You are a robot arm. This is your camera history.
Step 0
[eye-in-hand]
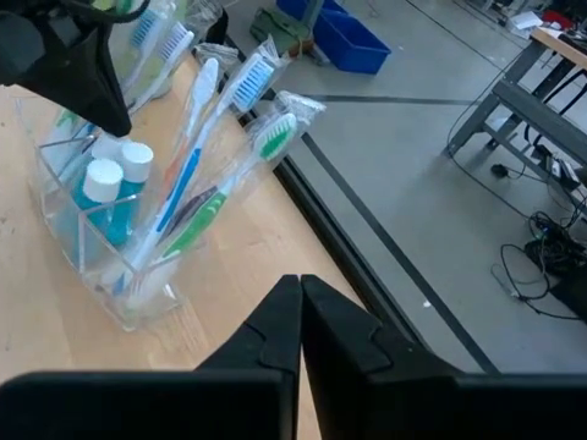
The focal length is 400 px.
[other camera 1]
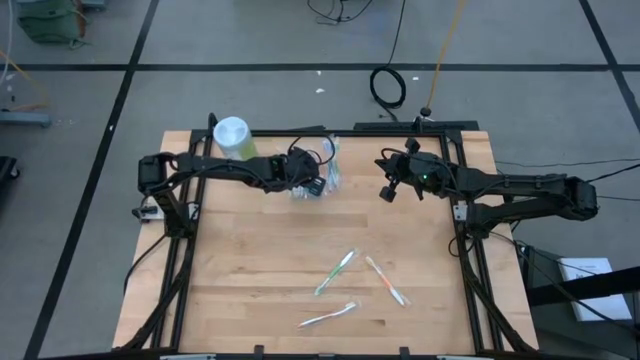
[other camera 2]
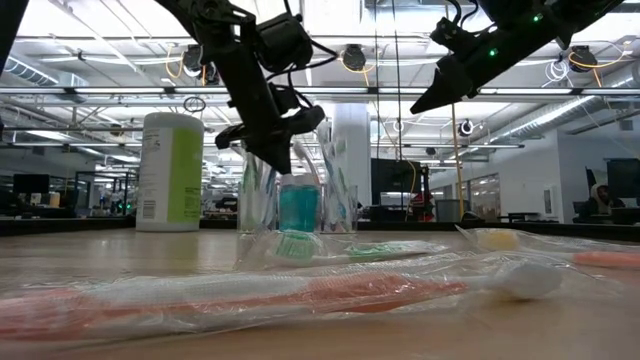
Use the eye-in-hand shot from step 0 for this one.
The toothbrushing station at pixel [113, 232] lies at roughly 0.27 metres from the camera.
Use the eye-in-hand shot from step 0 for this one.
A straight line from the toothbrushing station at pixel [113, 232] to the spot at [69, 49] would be 0.12 metres long.
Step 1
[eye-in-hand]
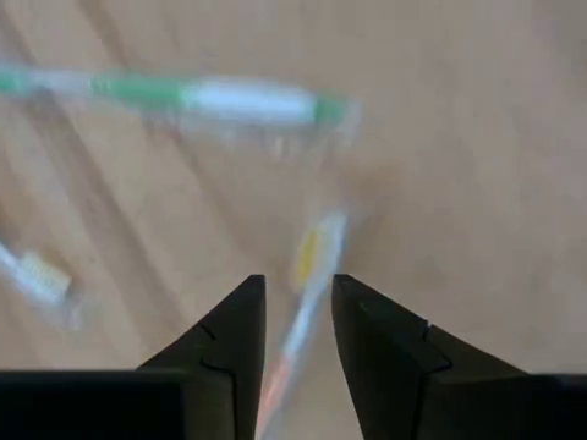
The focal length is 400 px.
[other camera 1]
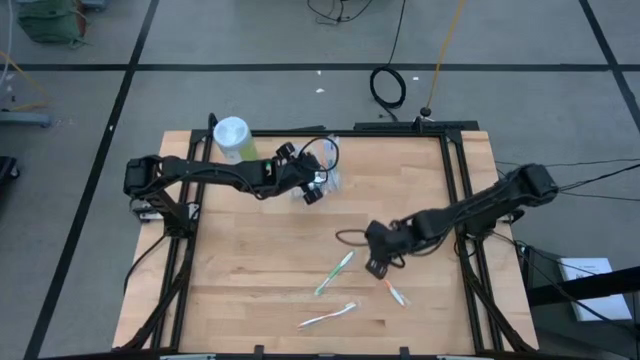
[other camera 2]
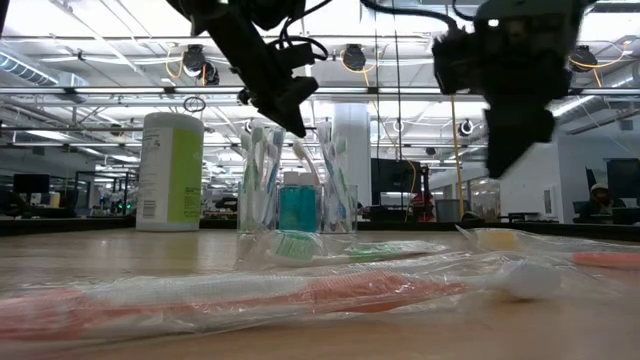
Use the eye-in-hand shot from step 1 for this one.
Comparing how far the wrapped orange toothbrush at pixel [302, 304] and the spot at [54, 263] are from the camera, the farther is the spot at [54, 263].
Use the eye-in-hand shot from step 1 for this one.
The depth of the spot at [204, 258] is 0.19 metres.
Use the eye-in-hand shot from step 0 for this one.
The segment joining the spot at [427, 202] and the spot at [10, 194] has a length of 2.13 metres.
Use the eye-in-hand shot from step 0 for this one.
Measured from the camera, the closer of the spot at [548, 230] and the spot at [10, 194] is the spot at [10, 194].
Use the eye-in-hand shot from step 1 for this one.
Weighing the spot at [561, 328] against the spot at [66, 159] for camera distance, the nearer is the spot at [561, 328].
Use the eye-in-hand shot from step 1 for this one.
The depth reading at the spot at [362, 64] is 0.17 metres.
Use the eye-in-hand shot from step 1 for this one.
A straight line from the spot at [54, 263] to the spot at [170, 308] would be 0.07 metres long.
